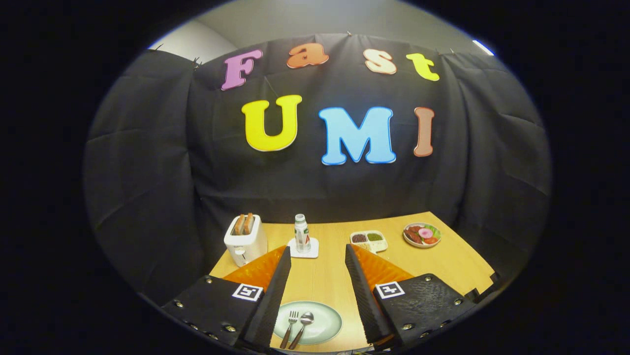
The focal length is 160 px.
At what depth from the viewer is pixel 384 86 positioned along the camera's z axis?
604 mm

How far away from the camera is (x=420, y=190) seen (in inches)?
31.54

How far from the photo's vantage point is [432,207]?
84.4 centimetres

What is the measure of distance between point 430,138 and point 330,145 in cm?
57.0

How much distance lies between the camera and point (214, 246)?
2.888 feet

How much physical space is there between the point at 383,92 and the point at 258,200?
88.8cm

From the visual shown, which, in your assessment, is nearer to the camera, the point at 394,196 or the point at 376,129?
the point at 376,129

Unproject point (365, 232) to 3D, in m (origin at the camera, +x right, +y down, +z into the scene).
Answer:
(0.227, 0.267, 0.723)

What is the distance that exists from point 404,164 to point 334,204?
17.11 inches

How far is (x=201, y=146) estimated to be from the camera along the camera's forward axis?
2.229ft

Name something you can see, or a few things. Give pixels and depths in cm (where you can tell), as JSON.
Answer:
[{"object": "desk", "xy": [325, 276], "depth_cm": 47.3}, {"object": "pale green plate", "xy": [327, 323]}]

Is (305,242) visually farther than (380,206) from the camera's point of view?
No

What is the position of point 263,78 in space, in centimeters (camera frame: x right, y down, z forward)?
(-26.9, -58.2, 58.4)

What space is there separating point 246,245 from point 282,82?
784 mm

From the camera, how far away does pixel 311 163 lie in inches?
28.88

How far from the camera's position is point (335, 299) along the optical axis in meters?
0.366

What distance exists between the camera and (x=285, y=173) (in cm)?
74.7

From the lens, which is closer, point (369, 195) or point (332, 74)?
point (332, 74)
